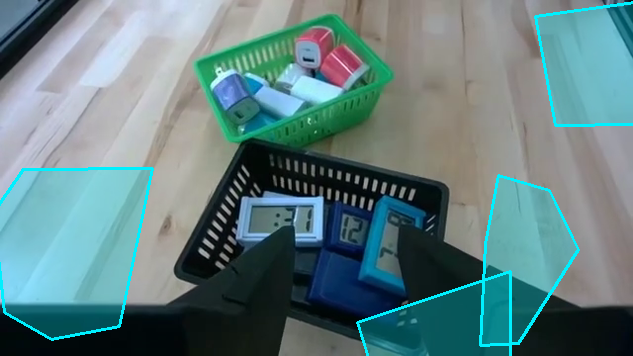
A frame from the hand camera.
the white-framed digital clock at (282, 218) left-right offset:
Left 38 mm.
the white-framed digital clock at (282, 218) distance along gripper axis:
117 mm.
